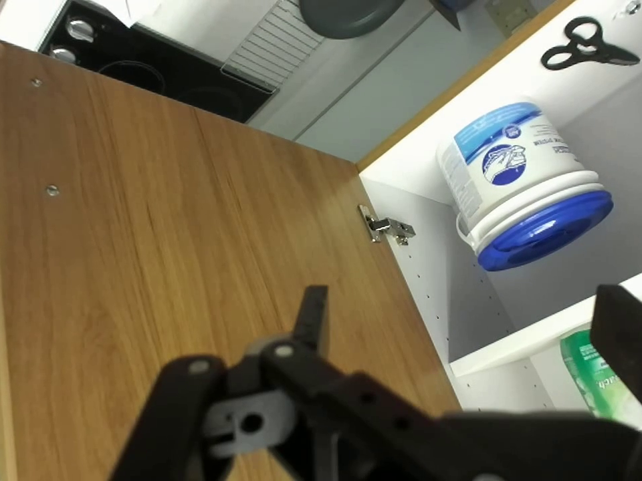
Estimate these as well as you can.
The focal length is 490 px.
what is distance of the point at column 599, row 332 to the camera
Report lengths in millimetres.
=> approximately 148 mm
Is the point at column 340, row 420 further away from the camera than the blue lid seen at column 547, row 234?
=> no
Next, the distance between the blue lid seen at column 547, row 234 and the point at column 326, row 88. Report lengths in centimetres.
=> approximately 78.8 cm
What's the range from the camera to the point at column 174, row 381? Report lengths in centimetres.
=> approximately 10.6 cm
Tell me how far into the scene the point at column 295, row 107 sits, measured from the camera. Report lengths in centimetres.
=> approximately 130.6 cm
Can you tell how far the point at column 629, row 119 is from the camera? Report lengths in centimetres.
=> approximately 73.5 cm
